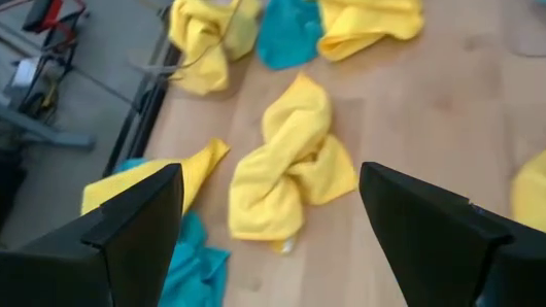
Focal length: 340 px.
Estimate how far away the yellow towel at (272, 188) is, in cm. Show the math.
Physical span: about 16.8 cm
Opposite edges: (232, 232), (329, 128)
Span in pixels = sqrt((329 - 232)^2 + (232 - 128)^2) = 142 px
Distance from the camera = focal length * physical span / span in pixels = 340 * 16.8 / 142 = 40.2 cm
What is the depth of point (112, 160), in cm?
199.1
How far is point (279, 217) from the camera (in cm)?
36.7
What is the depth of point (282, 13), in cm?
53.9
